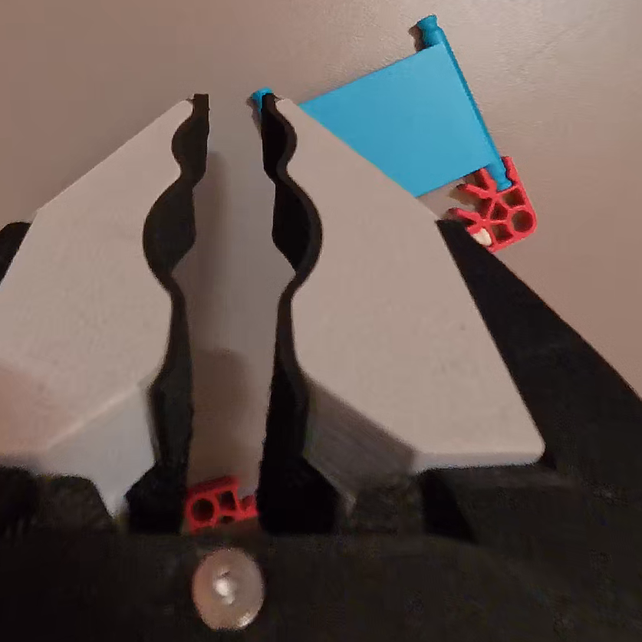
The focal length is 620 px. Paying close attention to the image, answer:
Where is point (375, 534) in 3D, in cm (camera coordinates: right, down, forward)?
(0.4, 1.8, 6.4)

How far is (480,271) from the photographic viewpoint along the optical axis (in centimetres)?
9.1

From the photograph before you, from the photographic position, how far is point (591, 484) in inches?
2.80

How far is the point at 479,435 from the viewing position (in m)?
0.073

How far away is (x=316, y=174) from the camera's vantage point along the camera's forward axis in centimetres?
10.3

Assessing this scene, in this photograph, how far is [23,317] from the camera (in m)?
0.076

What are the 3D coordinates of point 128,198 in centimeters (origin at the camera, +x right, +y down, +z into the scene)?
(-3.1, -2.0, 9.4)

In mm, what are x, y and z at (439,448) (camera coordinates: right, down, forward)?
(11, 12, 72)

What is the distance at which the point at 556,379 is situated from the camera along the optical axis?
0.079 m

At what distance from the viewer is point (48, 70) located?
15.9 cm

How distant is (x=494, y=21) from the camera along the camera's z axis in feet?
0.585

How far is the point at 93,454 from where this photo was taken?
0.069 m
